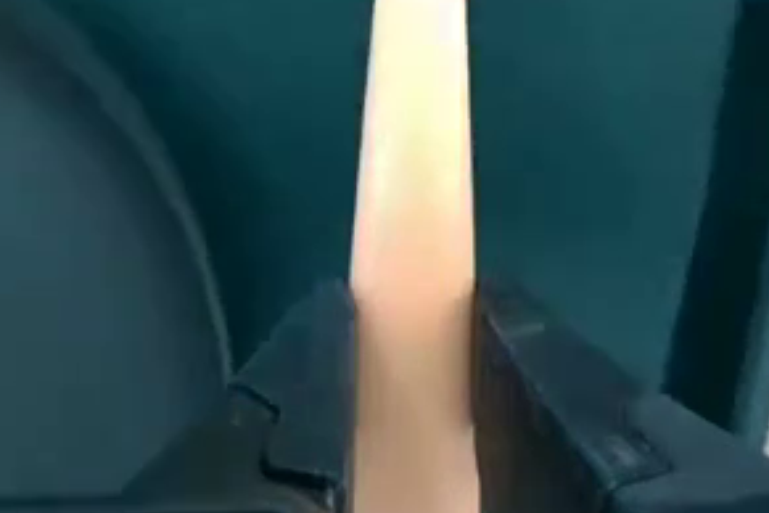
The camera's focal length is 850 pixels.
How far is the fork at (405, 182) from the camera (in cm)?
10.5
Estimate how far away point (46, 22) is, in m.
0.234
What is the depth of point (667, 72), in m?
0.205
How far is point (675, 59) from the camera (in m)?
0.204
